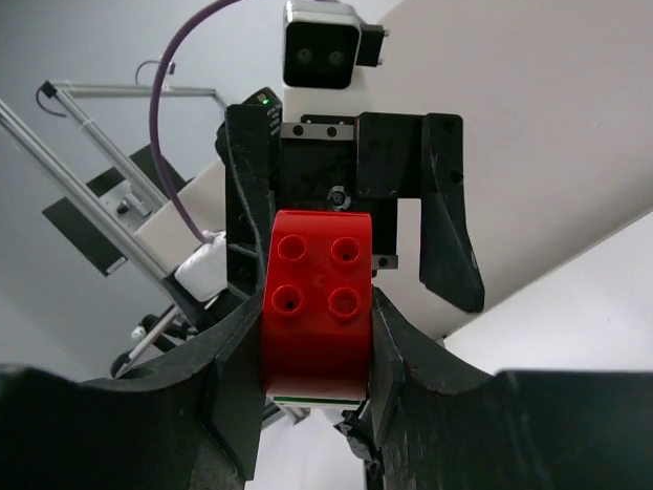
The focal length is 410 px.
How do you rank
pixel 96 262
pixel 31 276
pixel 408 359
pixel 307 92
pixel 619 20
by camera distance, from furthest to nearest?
pixel 31 276 > pixel 96 262 > pixel 619 20 > pixel 307 92 > pixel 408 359

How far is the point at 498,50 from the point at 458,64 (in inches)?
2.78

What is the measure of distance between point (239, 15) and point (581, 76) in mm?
1745

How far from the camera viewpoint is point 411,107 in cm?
74.5

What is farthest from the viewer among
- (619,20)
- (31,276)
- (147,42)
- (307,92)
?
(31,276)

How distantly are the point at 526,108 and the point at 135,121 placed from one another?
1.905m

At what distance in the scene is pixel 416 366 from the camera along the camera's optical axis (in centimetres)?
7.7

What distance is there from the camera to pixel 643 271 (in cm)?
61.6

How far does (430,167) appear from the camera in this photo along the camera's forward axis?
229 mm

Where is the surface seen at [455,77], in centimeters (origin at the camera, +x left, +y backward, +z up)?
(-23.0, -72.2, 29.9)

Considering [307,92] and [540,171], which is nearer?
[307,92]

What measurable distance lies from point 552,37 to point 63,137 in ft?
7.685

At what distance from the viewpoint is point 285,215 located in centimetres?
13.6

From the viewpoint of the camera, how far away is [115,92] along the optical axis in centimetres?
111.1

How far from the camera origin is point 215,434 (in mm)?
76

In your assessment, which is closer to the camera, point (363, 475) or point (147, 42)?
point (363, 475)

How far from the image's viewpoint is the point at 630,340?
53.9 cm

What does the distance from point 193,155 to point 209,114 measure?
0.727 ft

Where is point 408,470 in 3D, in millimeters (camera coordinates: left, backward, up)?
(-14, -69, -38)

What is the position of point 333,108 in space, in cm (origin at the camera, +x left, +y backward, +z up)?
(-0.5, -25.8, 8.6)

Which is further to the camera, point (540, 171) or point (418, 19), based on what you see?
point (540, 171)

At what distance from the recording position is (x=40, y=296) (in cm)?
244.6

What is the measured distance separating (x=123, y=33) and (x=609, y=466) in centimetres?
248.9
